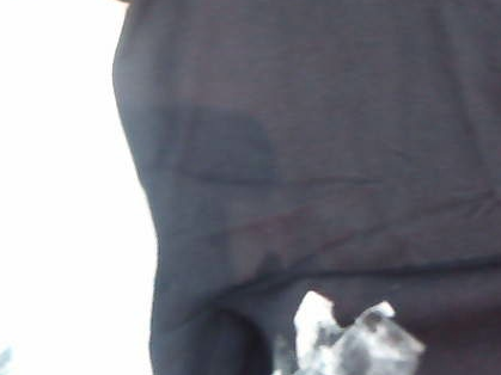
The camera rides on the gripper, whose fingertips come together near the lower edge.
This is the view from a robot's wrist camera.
Would the T-shirt at (343,74) remain out ahead of the end effector after it moves 60 millimeters forward?
[A] No
[B] Yes
B
From the wrist camera, does the T-shirt at (343,74) show up left or right of the gripper?
[A] right
[B] left
A
